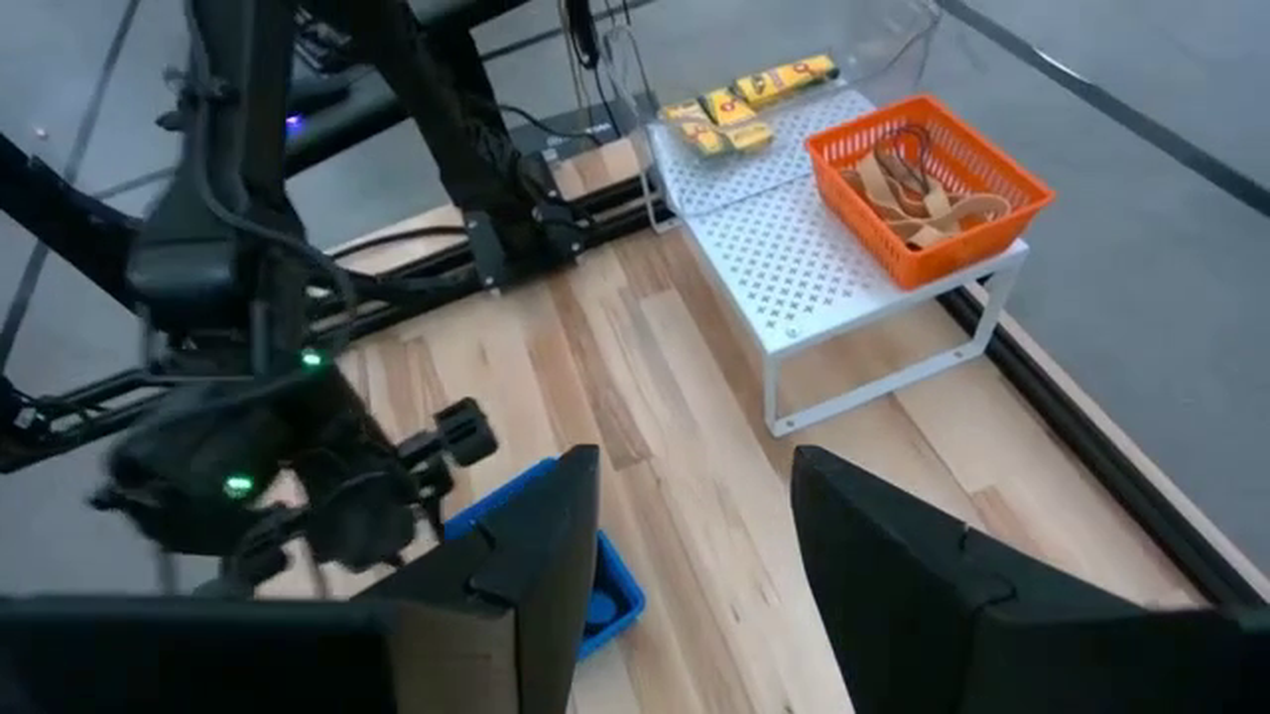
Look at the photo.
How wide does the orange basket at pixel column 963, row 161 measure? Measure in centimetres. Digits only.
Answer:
15.7
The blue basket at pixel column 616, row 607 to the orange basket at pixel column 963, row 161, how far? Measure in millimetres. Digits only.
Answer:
450
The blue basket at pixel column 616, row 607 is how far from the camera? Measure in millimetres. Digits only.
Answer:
519
